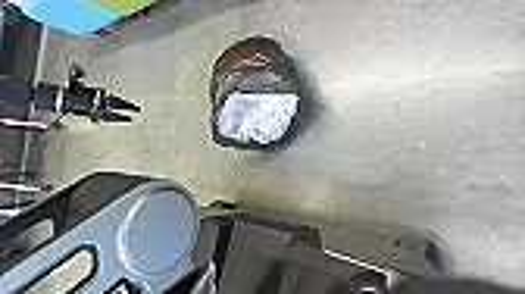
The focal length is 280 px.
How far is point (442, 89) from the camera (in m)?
0.662
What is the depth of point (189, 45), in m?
1.293
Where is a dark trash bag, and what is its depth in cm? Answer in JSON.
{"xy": [254, 67], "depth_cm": 75.5}
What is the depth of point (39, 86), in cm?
55.7
